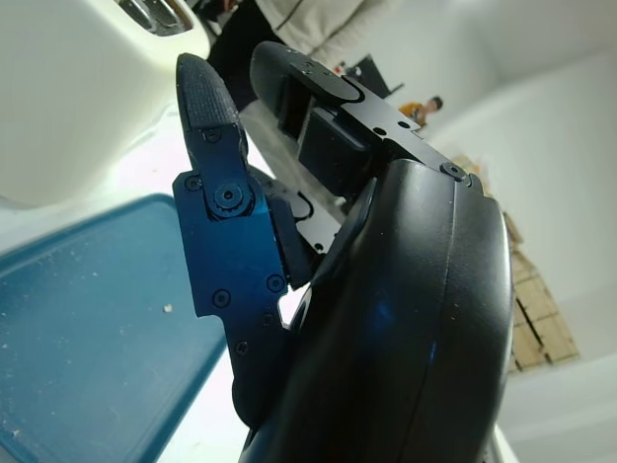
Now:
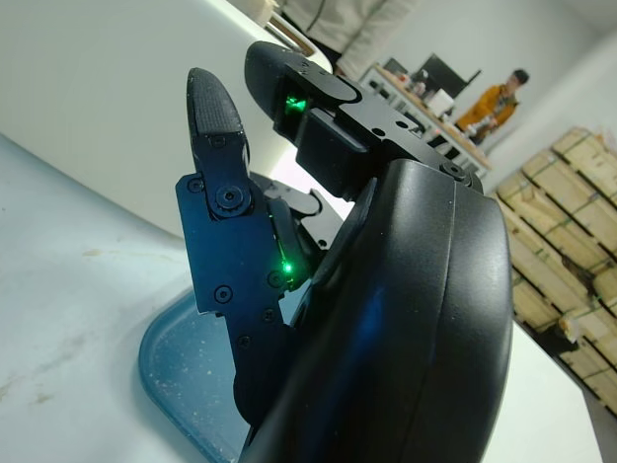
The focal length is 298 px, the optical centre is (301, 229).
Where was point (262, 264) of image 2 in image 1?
moved
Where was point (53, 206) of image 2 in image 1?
out of view
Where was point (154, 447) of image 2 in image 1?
out of view
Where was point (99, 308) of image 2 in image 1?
out of view
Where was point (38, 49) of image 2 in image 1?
out of view
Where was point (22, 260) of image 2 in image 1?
out of view
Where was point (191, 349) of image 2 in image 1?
out of view
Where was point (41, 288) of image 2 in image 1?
out of view
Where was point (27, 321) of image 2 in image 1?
out of view
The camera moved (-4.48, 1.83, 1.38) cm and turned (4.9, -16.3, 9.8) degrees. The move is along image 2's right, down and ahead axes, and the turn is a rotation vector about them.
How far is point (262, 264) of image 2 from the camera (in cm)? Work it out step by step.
Same point in image 1: it moved, so can't triangulate
Depth by eye ≈ 7.5 cm
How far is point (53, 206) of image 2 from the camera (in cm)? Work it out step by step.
Same point in image 1: out of view, so can't triangulate
Depth by eye ≈ 20.4 cm
